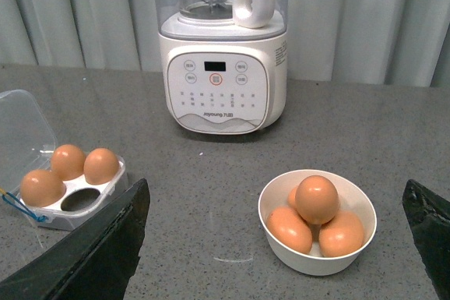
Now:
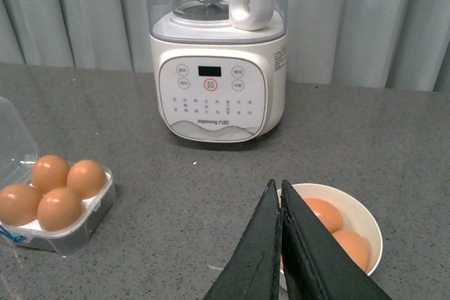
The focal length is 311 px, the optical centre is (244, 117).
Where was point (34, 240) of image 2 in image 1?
[56, 220]
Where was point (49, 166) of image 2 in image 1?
[67, 154]
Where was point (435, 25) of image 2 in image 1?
[431, 23]
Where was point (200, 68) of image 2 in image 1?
[206, 63]
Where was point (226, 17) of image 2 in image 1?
[230, 16]
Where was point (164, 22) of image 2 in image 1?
[172, 21]
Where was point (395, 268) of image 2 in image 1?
[388, 245]
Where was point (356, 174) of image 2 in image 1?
[354, 163]
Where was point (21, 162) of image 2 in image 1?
[40, 151]
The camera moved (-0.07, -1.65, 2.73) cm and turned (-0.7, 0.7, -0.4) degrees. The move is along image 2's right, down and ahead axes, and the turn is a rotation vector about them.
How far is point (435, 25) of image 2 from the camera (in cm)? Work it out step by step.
Match in image 1: (431, 23)
Lens distortion: small
With the camera's turn undone = (431, 23) rotated by (0.7, -0.7, 0.4) degrees = (427, 21)
Parallax in x = 427 − 435 = -8 px, too small to triangulate
Depth by eye ≈ 61.2 cm
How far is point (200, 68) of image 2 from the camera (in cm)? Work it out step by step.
Match in image 1: (206, 63)
Lens distortion: small
With the camera's turn undone = (206, 63) rotated by (0.7, -0.7, 0.4) degrees = (202, 59)
Parallax in y = 59 − 68 = -9 px, too small to triangulate
Depth by eye ≈ 40.5 cm
